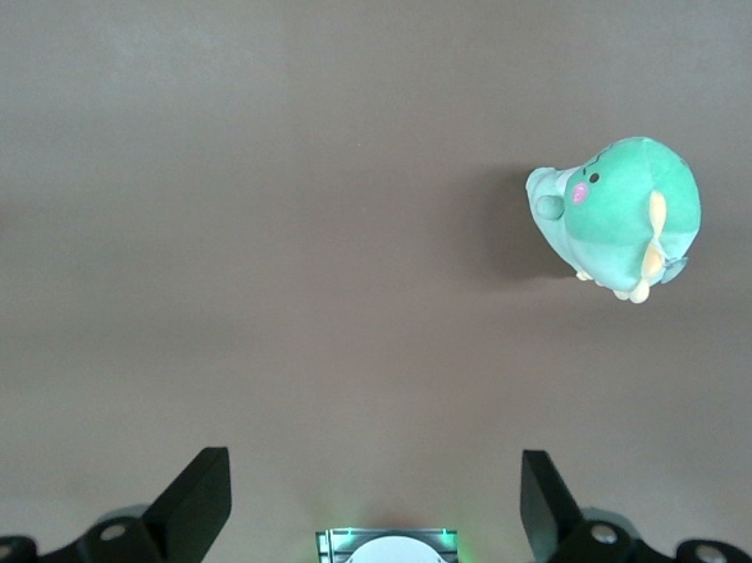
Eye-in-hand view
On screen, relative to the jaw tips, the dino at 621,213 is higher.
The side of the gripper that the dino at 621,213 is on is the right.
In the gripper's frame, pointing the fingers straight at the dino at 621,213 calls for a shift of 17 centimetres to the right and 9 centimetres up.
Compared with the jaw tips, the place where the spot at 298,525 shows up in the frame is lower.
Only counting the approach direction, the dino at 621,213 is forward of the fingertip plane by 22 centimetres.
